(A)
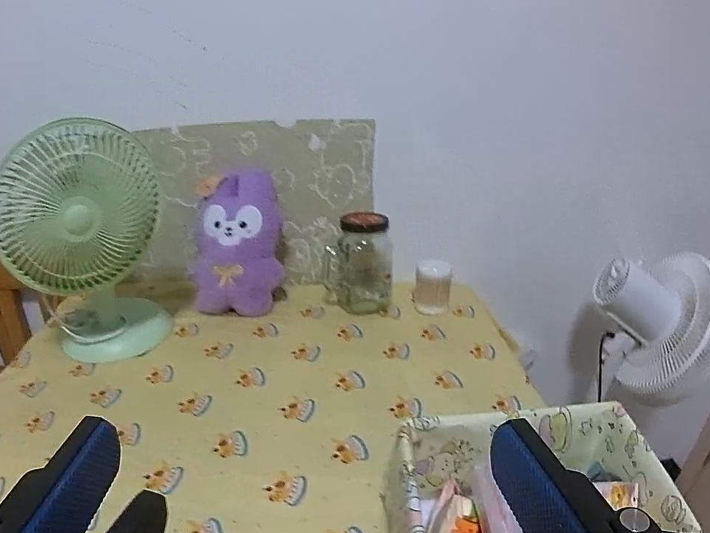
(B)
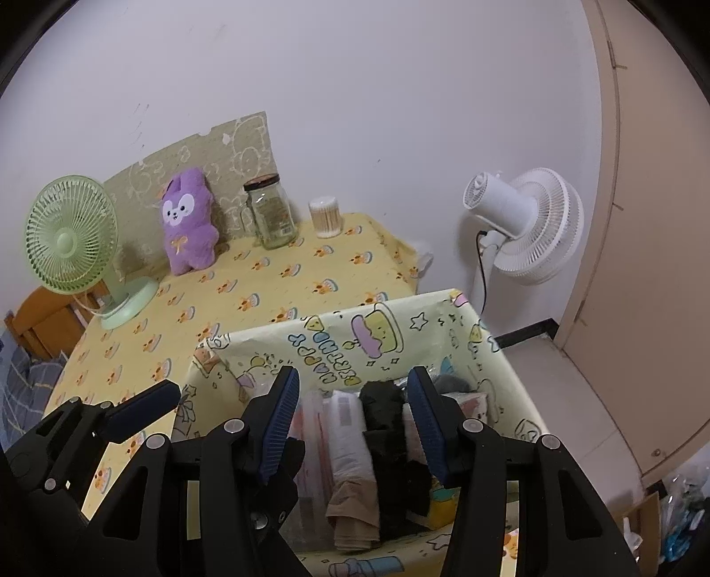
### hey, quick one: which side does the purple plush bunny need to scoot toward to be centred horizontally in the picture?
Right

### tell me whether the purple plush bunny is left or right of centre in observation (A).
Left

